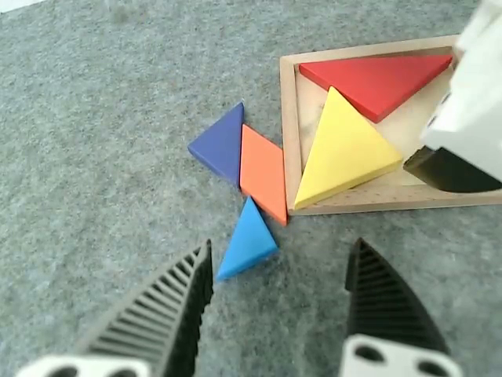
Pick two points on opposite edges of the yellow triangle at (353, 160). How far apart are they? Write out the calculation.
True span ≈ 4.4 cm
Endpoints: (311, 147), (389, 172)
Span in pixels = sqrt((389 - 311)^2 + (172 - 147)^2) = 82 px
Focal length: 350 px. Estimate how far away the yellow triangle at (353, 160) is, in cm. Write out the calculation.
Distance = focal length * true span / span in pixels = 350 * 4.4 / 82 = 18.8 cm
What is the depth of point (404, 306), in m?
0.094
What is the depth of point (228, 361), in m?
0.164
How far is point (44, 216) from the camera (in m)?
0.222
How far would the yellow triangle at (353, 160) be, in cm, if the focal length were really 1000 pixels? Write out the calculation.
Distance = focal length * true span / span in pixels = 1000 * 4.4 / 82 = 53.7 cm
